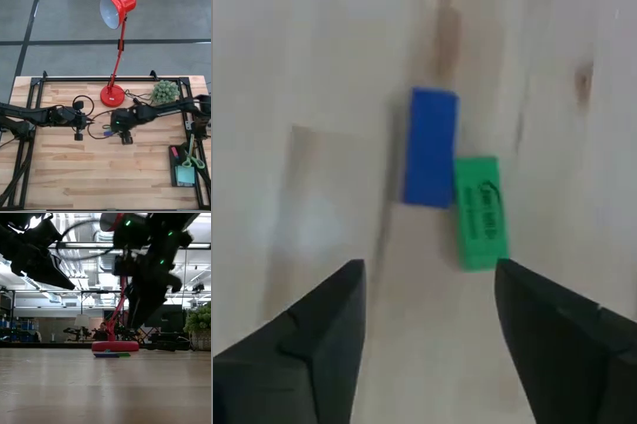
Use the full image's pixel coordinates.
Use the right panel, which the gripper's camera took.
from the fingertips, is the green eraser at (478, 212) under 100 mm away
yes
Gripper-frame vertical error to the blue eraser at (431, 149)? No need to be exact. Answer in a sentence.
Move 22 mm up.
Determine the axial distance between the fingertips and the blue eraser at (431, 149). No need to be exact. Tell me briefly.
67 mm ahead.
